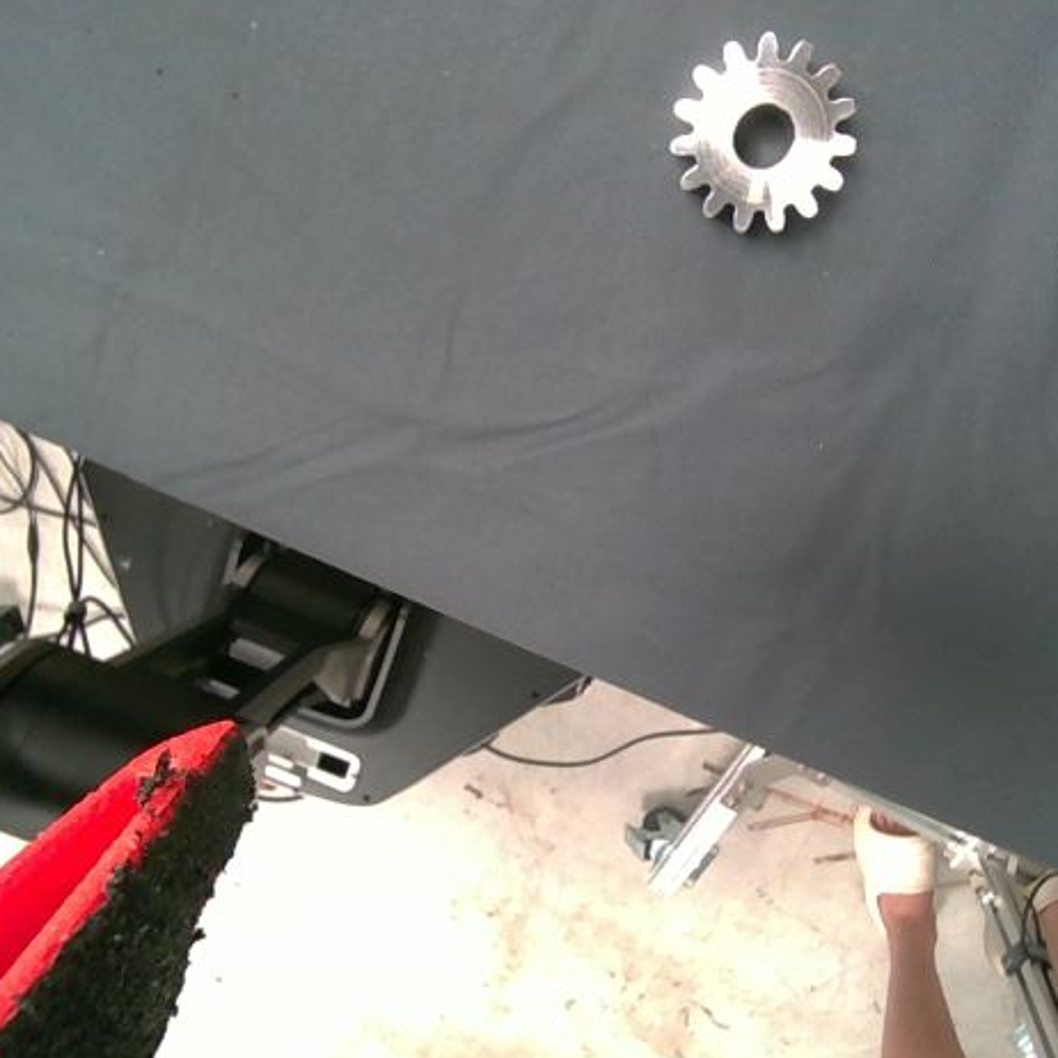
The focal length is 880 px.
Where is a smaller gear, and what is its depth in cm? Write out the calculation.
Pixel: (777, 81)
Edges: (697, 98), (834, 167)
Span in pixels = √((834 − 697)² + (167 − 98)²) = 153 px
True span ≈ 4.4 cm
Distance = focal length × true span / span in pixels = 880 × 4.4 / 153 = 25.3 cm
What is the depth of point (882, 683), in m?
0.329
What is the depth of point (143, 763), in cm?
8.5
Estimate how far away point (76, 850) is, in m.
0.076
